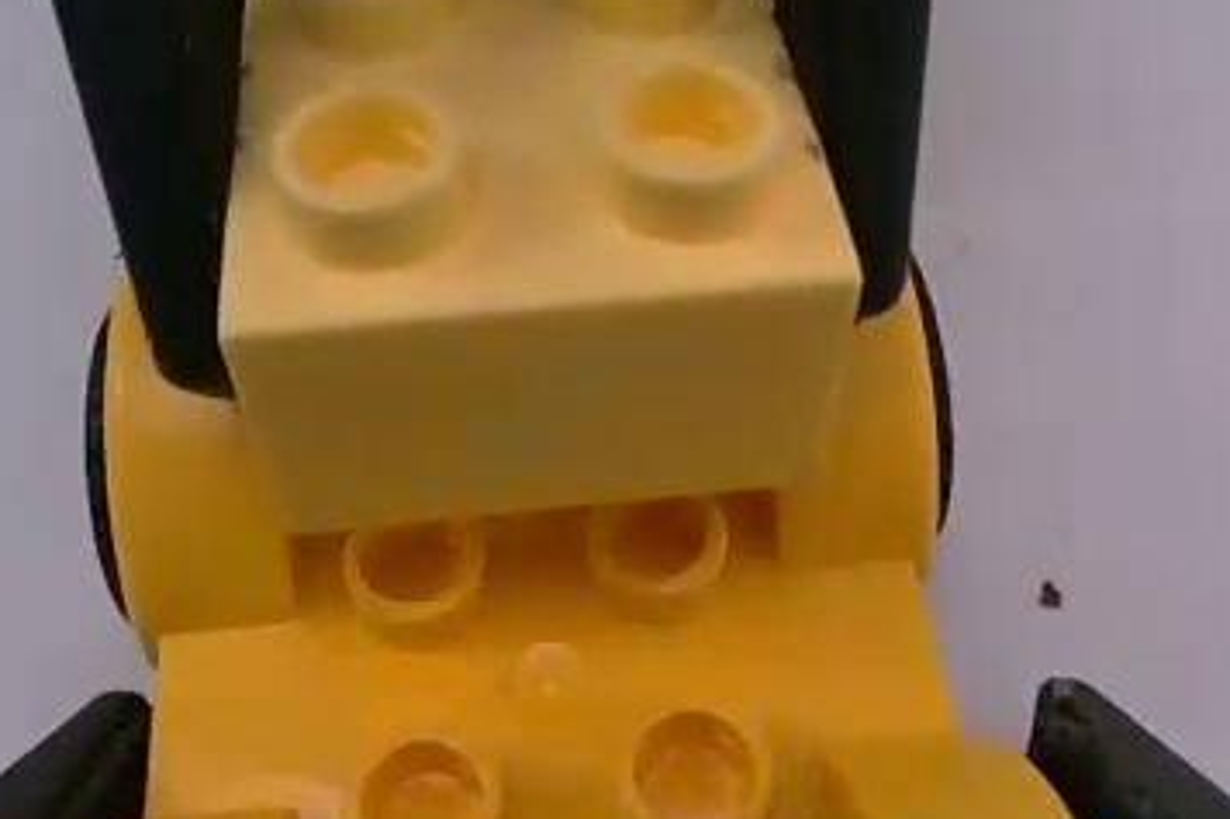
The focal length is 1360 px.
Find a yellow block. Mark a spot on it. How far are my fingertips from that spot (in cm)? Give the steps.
Where the fingertips would meet: pixel (591, 768), depth ≈ 9.5 cm
Yellow block: pixel (544, 271), depth ≈ 7.0 cm
Ahead = object depth − fingertip depth = 7.0 − 9.5 = -2.5 cm
Right of the fingertips ≈ -0.3 cm
Down from the fingertips ≈ -3.5 cm
Total distance = √(ahead² + right² + down²) = √((-2.5)² + (-0.3)² + (-3.5)²) = 4.3 cm
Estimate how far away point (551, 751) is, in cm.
8.3
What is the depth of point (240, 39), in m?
0.078
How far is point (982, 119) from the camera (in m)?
0.149
